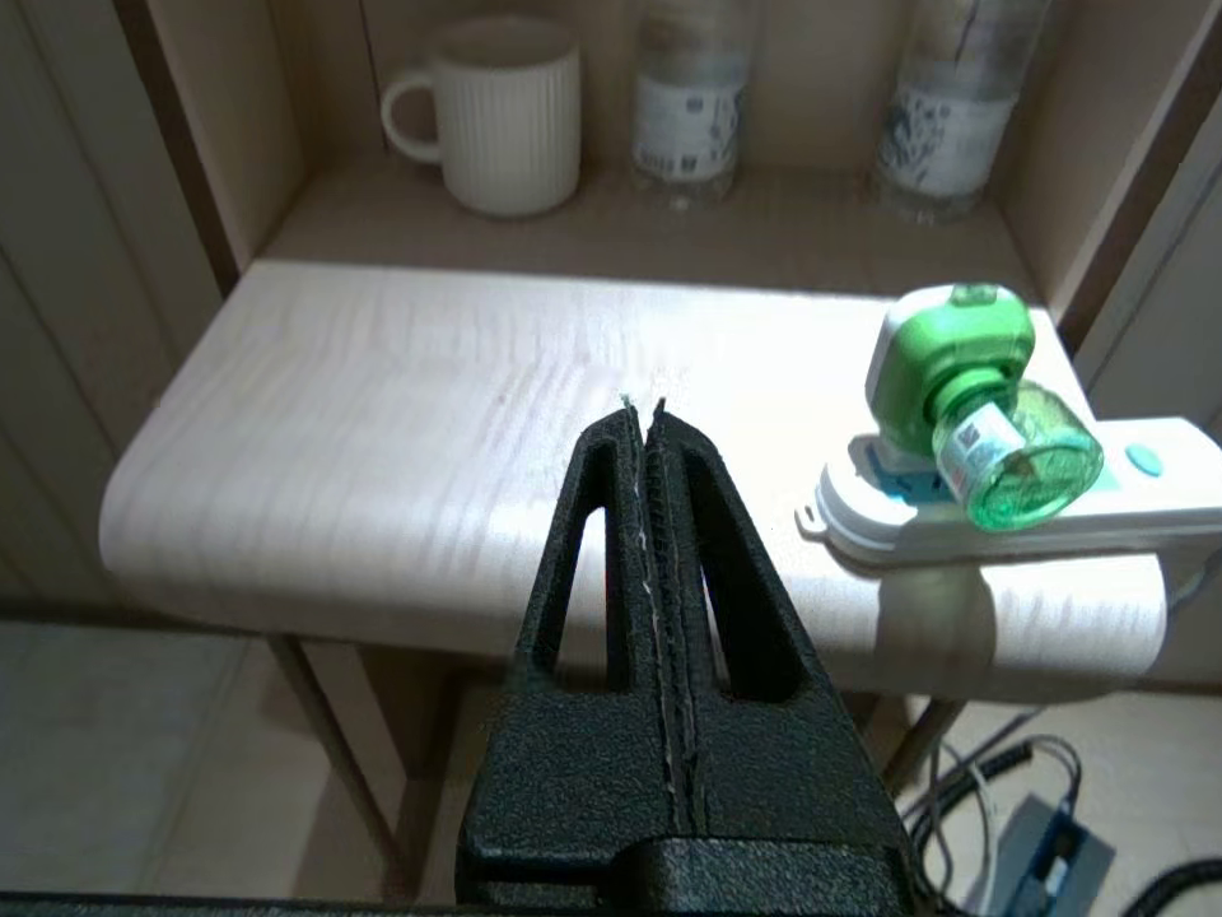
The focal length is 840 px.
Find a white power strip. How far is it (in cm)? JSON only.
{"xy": [1170, 494], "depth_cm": 32.8}
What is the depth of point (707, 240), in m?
0.519
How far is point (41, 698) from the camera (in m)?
1.105
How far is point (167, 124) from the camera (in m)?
0.422
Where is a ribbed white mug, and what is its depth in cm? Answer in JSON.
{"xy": [485, 163], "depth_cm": 50.9}
